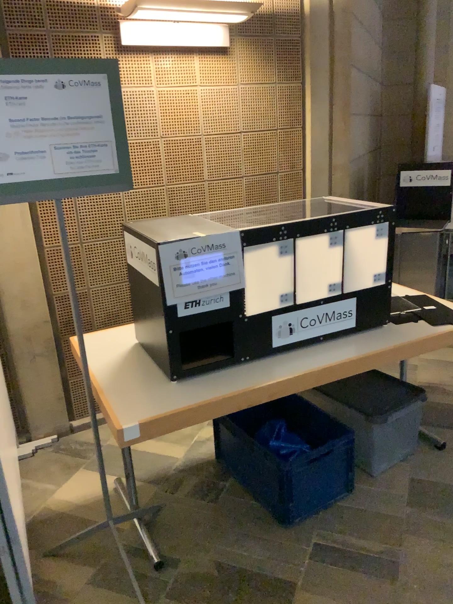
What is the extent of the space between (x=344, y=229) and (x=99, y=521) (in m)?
1.61

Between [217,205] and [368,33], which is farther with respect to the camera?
[368,33]

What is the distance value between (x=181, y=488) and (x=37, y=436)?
0.94m

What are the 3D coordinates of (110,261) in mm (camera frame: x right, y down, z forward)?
(-628, -183, 2758)

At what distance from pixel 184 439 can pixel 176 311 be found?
121 cm

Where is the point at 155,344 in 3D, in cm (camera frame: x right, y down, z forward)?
(-26, 18, 189)

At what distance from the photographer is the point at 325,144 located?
10.7 feet

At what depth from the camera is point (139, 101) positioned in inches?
103

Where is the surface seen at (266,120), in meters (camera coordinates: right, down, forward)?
(0.25, -1.05, 3.01)

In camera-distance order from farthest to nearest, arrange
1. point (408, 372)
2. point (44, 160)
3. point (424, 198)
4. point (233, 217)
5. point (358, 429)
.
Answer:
point (424, 198)
point (408, 372)
point (358, 429)
point (233, 217)
point (44, 160)

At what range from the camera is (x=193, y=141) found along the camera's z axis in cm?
284

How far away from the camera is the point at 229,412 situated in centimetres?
191

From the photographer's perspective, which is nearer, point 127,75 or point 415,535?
point 415,535

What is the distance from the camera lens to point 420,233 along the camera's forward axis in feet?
13.4

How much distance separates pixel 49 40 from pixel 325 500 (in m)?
2.45

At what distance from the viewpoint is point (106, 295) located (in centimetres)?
281

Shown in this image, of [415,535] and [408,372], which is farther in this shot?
[408,372]

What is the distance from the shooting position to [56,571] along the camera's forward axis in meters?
1.95

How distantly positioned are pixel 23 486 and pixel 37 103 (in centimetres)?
184

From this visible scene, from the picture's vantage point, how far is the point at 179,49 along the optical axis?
2641 millimetres

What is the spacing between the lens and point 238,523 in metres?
2.12

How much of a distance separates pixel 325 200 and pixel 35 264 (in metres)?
1.47

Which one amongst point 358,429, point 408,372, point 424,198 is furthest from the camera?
point 424,198
